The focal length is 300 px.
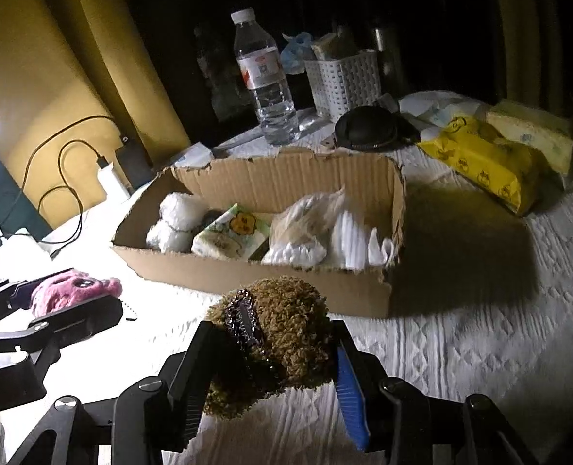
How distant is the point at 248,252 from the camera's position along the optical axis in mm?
256

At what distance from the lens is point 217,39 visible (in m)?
0.483

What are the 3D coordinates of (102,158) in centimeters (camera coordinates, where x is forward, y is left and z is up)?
(37.8, 27.4, 11.5)

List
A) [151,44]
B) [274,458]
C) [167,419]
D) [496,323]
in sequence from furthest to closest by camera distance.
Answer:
[151,44], [496,323], [274,458], [167,419]

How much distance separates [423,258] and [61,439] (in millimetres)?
266

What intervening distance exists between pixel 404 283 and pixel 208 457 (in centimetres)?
20.0

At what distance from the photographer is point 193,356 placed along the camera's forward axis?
0.291ft

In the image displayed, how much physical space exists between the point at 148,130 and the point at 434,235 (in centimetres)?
42.9

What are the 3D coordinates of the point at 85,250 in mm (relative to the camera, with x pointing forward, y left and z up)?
(373, 299, -24)

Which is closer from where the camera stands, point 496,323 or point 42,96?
point 496,323

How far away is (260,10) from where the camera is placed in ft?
1.459

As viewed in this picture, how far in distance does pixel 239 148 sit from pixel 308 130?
0.121 meters

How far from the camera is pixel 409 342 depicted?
0.192 m

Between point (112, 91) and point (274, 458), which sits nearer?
point (274, 458)

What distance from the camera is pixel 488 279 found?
8.18 inches

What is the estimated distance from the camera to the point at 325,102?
1.564 ft

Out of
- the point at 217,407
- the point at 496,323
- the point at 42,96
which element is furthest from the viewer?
the point at 42,96

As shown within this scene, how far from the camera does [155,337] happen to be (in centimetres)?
24.2

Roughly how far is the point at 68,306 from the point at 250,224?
0.179m

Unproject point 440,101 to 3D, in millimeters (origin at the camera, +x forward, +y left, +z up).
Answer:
(379, -234, 200)

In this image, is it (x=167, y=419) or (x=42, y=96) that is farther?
(x=42, y=96)

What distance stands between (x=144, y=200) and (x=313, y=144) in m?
0.258

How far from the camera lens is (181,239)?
280 millimetres
